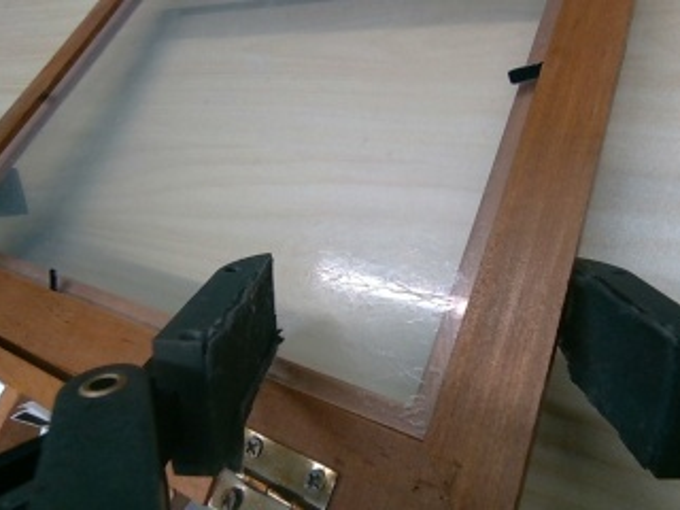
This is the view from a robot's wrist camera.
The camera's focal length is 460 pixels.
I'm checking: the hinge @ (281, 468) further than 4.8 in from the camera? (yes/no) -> No.
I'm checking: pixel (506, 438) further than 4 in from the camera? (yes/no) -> No.
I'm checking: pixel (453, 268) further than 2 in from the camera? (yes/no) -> Yes.
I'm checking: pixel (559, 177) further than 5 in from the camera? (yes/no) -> No.
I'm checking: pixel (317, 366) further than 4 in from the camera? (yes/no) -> Yes.
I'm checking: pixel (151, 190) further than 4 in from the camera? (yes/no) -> Yes.
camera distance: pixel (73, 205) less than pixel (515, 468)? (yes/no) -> No.
